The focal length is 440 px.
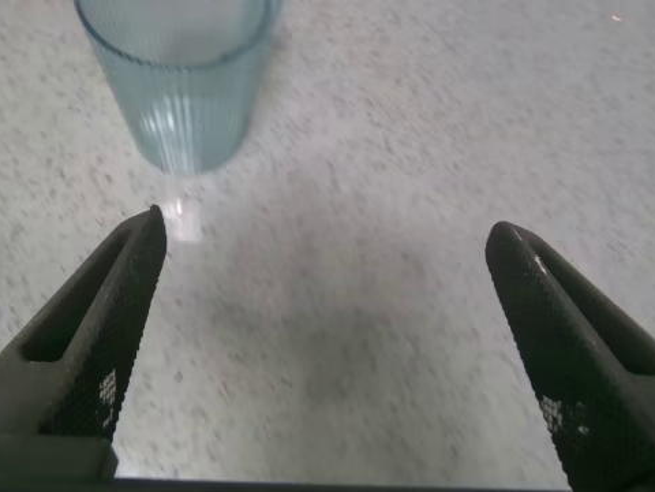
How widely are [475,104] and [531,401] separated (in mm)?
217

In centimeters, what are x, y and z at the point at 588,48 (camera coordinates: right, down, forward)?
(22.6, -17.2, 40.5)

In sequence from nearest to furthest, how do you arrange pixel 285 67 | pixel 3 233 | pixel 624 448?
pixel 624 448 → pixel 3 233 → pixel 285 67

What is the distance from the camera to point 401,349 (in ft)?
0.897

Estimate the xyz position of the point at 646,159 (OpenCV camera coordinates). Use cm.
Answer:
(25.4, -6.9, 37.6)

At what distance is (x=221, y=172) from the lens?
0.931 ft

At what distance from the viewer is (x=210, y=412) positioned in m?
0.235

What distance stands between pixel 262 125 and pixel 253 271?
0.343 feet

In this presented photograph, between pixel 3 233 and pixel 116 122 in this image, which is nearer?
pixel 3 233

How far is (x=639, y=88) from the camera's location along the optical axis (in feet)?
1.321

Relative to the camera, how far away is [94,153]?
0.876 ft

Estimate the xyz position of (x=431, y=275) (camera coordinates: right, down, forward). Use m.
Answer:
(0.067, 0.019, 0.295)

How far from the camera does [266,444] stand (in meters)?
0.237

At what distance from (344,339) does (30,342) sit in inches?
8.11

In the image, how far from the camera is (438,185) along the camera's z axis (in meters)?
0.320

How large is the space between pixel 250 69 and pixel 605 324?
0.576ft

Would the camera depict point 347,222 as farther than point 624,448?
Yes

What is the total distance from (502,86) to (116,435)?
0.367 meters

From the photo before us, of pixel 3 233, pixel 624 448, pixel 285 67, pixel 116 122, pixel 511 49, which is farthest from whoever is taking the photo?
pixel 511 49

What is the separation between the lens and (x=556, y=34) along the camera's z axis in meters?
0.402

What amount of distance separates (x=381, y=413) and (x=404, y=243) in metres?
0.107

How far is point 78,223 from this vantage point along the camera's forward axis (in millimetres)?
250

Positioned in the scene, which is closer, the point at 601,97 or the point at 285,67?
the point at 285,67
